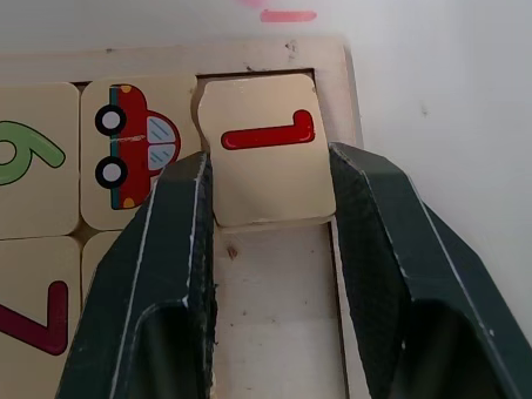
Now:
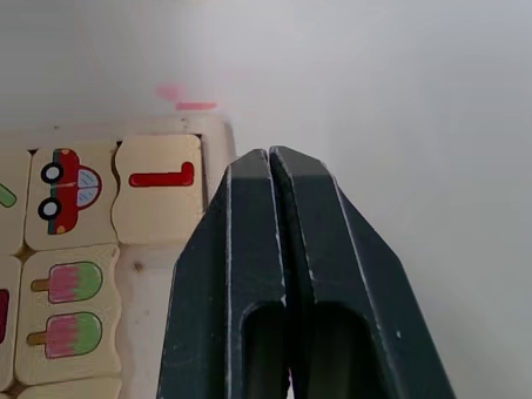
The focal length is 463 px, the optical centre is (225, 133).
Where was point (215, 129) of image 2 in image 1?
[332, 61]
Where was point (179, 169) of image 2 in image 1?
[290, 121]
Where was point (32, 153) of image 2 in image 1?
[80, 87]
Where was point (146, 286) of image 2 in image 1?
[243, 278]
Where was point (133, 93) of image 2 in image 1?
[213, 1]
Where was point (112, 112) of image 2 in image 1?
[185, 29]
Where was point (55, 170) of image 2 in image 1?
[115, 117]
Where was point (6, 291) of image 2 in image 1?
[63, 284]
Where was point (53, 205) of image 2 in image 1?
[115, 168]
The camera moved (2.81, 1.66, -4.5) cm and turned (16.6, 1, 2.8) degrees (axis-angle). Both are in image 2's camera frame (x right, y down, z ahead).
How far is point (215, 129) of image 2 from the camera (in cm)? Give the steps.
In image 1: (332, 61)
Lens distortion: small
Without the rotation = (332, 61) rotated by (-16.6, -1, -2.8) degrees = (323, 191)
Disparity in x = 323 − 215 = 108 px
Pixels from centre = 323 − 225 = 98 px
Depth = (focal length × move right − pixels from centre × move ahead) / disparity = (463 × 2.81 − 98 × (-4.5)) / 108 = (1301.03 − (-441)) / 108 = 1742.03 / 108 = 16.1 cm
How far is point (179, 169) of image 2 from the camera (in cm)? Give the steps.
In image 1: (290, 121)
Lens distortion: small
Without the rotation = (290, 121) rotated by (-16.6, -1, -2.8) degrees = (287, 255)
Disparity in x = 287 − 179 = 108 px
Pixels from centre = 287 − 225 = 62 px
Depth = (focal length × move right − pixels from centre × move ahead) / disparity = (463 × 2.81 − 62 × (-4.5)) / 108 = (1301.03 − (-279)) / 108 = 1580.03 / 108 = 14.6 cm
